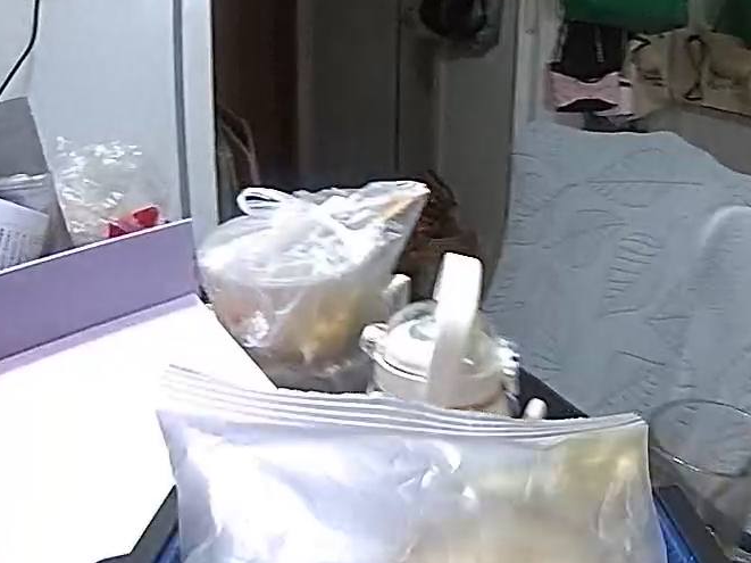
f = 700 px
Please report the distance between the lens and the open lilac box. 34.8 centimetres
Camera-wise, the tied plastic bag or the small white teapot, which is closer? The small white teapot
Exceeds 8.4 centimetres in width: the tied plastic bag? Reply YES or NO. YES
